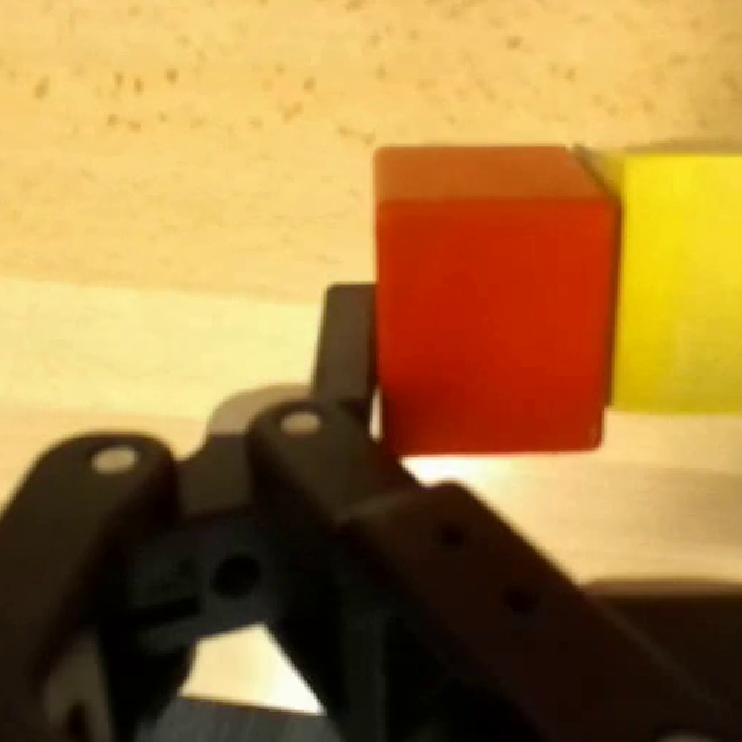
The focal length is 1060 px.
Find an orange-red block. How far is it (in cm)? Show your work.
Pixel: (496, 213)
Edges: (377, 301), (614, 299)
Apparent size = sqrt((614 - 377)^2 + (301 - 299)^2) = 237 px
Real size: about 3.0 cm
Depth = focal length * real size / apparent size = 1060 * 3.0 / 237 = 13.4 cm
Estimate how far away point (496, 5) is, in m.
0.223
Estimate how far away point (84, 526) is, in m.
0.099
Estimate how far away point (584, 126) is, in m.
0.234
